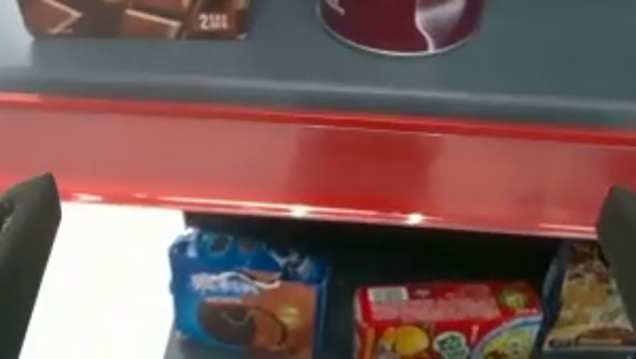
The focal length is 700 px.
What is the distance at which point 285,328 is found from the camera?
608mm

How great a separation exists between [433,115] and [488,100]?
2.0 cm

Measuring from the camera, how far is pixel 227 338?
24.62 inches

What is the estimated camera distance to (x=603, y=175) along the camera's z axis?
24.2cm

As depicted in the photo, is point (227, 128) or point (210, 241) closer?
point (227, 128)

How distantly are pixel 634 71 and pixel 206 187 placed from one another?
170 millimetres

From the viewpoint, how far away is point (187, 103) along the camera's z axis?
0.847 feet

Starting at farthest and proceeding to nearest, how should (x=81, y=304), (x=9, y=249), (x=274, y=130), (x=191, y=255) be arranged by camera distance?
(x=81, y=304)
(x=191, y=255)
(x=274, y=130)
(x=9, y=249)

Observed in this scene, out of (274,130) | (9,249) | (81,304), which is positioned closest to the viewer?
(9,249)

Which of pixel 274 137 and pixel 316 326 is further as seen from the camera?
pixel 316 326

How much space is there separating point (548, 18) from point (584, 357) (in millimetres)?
435

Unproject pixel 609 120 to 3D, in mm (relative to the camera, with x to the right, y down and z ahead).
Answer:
(102, -20, 254)

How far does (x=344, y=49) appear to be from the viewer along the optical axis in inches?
10.81

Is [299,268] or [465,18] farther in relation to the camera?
[299,268]

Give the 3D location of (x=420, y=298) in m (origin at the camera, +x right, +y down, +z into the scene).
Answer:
(0.086, 0.100, 0.586)

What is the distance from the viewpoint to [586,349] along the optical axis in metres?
0.646

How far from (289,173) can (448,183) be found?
2.21 inches

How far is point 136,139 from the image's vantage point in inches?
9.94

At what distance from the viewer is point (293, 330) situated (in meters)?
0.608

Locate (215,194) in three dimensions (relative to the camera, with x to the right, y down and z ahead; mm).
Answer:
(-38, 6, 258)

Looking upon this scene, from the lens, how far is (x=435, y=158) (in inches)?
9.67

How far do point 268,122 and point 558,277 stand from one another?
1.406 ft

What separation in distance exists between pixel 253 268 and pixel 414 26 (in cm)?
36.2
